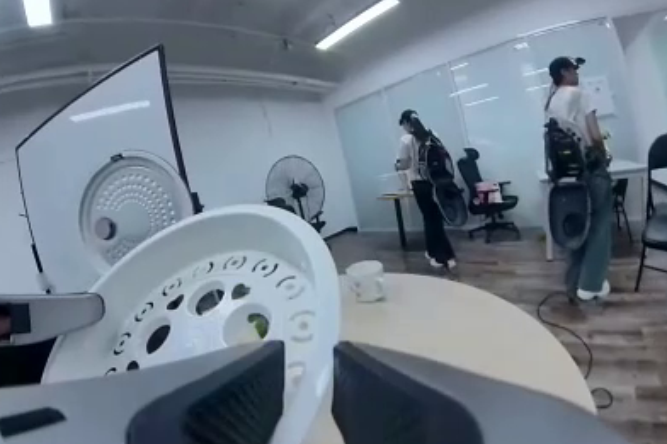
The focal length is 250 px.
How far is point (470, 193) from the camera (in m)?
2.978
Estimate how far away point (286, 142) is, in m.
4.097
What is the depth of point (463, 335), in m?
0.423
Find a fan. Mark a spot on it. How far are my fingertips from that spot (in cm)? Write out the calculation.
Where the fingertips would meet: pixel (294, 340), depth ~ 10.7 cm
Fan: pixel (295, 184), depth ~ 284.8 cm
Ahead = object depth - fingertip depth = 284.8 - 10.7 = 274.1 cm
Right of the fingertips ~ -16.7 cm
Down from the fingertips ~ -44.9 cm
Distance = sqrt(ahead**2 + right**2 + down**2) = sqrt(274.1**2 + (-16.7)**2 + (-44.9)**2) = 278.3 cm
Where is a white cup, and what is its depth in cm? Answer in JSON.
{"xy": [366, 274], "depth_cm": 64.4}
